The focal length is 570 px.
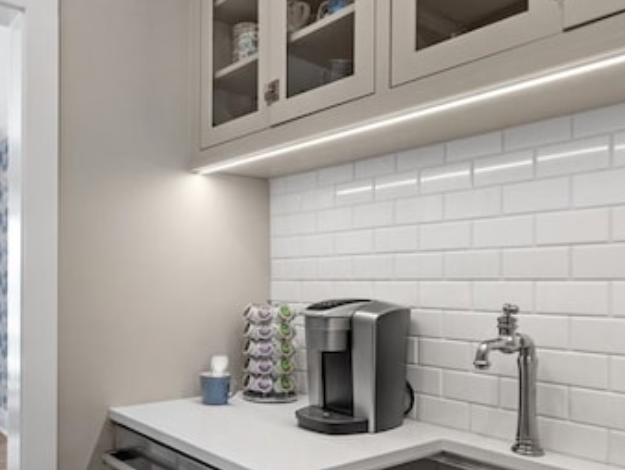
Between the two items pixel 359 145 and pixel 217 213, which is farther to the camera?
pixel 217 213

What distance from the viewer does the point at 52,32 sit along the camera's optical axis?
4.91ft

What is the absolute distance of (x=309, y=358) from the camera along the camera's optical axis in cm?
152

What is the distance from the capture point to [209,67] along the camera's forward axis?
1.75 metres

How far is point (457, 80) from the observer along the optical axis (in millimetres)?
1172

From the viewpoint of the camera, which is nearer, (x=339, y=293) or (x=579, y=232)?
(x=579, y=232)

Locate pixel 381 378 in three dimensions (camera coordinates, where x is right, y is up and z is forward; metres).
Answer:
(0.16, -0.35, 1.44)

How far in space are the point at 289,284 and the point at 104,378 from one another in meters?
0.71

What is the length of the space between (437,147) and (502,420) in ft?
2.32

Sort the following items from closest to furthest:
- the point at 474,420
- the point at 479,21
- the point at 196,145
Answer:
the point at 479,21 → the point at 474,420 → the point at 196,145

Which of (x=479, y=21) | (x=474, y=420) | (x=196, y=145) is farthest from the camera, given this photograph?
(x=196, y=145)

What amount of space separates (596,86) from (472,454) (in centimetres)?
79

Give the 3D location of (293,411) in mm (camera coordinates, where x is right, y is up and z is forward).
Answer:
(-61, -503, 1611)

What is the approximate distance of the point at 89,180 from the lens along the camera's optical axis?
1.56 m

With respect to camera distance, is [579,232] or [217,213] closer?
[579,232]

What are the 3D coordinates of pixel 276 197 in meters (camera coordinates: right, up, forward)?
(-0.14, 0.13, 2.04)

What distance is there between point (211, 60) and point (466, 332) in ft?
3.46

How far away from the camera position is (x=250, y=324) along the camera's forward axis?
1770mm

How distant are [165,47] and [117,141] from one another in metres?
0.36

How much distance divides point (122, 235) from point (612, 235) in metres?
1.20

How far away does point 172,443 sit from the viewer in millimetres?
1303

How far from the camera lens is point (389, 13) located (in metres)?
1.28

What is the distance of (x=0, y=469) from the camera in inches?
139
